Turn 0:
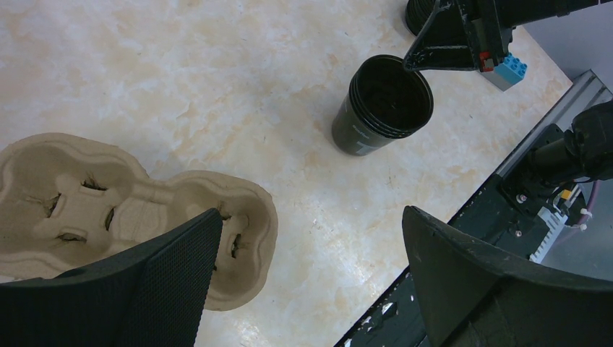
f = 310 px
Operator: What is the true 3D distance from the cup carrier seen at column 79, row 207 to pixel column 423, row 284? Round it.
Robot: 28 cm
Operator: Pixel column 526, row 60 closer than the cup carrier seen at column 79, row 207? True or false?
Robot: false
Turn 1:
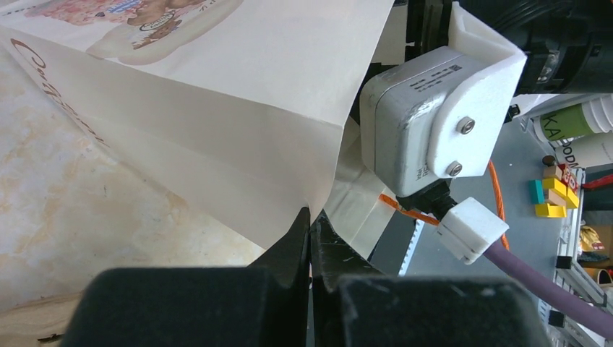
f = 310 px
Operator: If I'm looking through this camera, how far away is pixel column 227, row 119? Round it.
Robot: 13 cm
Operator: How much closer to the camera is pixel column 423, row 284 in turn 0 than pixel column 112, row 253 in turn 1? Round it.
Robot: 16 cm
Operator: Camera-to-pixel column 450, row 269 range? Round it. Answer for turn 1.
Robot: 50 cm
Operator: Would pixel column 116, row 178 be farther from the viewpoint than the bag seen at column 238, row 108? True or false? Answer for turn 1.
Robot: true
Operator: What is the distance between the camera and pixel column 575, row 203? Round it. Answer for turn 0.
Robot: 50 cm
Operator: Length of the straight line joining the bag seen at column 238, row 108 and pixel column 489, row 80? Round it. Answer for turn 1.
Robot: 9 cm
